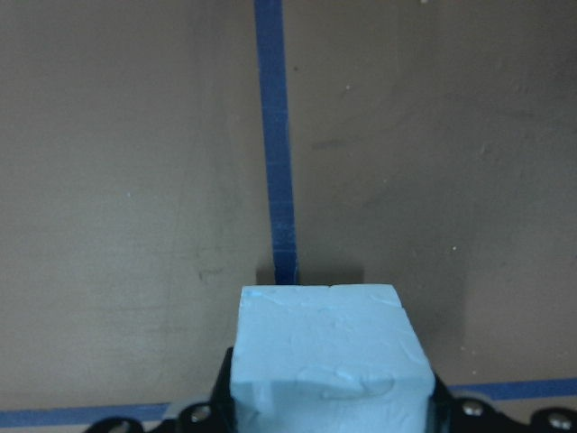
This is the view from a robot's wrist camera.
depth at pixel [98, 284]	18.7 cm
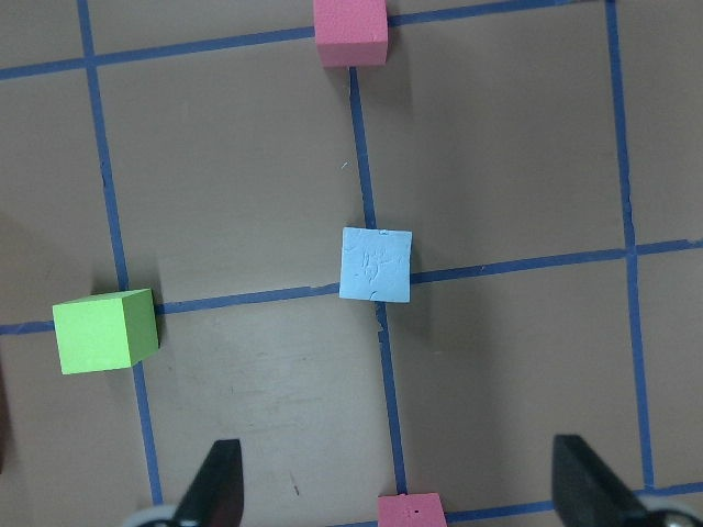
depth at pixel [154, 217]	48.4 cm
